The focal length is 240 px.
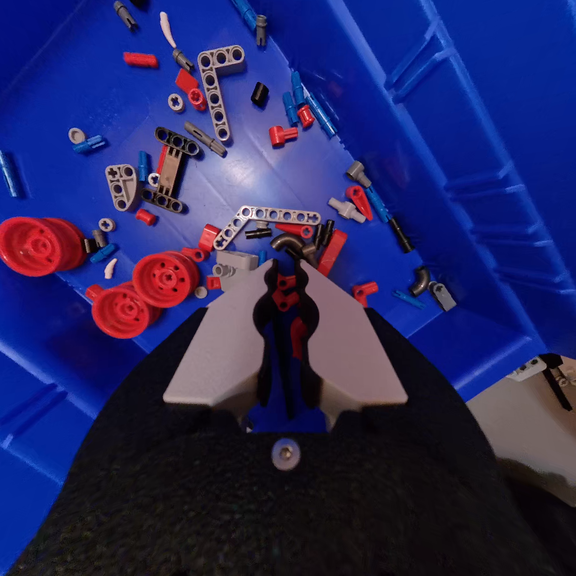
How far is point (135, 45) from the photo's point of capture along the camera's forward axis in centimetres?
12.3

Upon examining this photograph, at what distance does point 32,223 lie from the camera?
0.419 ft

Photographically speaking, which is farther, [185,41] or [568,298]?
[185,41]

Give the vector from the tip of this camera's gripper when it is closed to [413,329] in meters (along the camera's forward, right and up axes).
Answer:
(0.020, 0.090, -0.044)

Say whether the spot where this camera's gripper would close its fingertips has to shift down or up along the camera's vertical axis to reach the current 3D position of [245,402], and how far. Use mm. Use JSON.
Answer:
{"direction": "down", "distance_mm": 48}

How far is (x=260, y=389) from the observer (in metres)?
0.072

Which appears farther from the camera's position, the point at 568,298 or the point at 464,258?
the point at 464,258

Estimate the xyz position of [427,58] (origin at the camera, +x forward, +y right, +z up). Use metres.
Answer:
(0.073, 0.042, 0.069)

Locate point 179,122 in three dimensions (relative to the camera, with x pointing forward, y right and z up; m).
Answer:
(0.133, -0.060, 0.091)

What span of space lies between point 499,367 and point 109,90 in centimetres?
25.2

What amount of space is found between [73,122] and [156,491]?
0.584ft

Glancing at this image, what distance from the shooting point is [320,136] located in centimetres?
13.8

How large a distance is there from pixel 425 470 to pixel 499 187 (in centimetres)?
9.1

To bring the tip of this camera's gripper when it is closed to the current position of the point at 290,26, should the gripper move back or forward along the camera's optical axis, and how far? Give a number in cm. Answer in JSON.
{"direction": "back", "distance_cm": 4.4}

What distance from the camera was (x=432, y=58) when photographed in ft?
0.230

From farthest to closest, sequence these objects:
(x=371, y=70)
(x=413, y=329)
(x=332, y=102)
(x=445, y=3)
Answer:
(x=413, y=329)
(x=332, y=102)
(x=371, y=70)
(x=445, y=3)

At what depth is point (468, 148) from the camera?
8.3 cm

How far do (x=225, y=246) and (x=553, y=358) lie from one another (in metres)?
0.252

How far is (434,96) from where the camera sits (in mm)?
80

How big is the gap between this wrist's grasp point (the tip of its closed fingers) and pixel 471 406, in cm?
19.0

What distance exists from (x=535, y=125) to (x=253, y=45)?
13.2cm

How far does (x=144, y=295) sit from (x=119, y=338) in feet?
0.146

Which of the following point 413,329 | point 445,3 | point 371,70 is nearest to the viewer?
point 445,3

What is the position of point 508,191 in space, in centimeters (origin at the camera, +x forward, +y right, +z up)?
(8.0, 7.3, 3.2)

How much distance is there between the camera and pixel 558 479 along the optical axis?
0.224 m

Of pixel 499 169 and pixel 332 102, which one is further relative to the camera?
pixel 332 102

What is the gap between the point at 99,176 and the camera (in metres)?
0.138
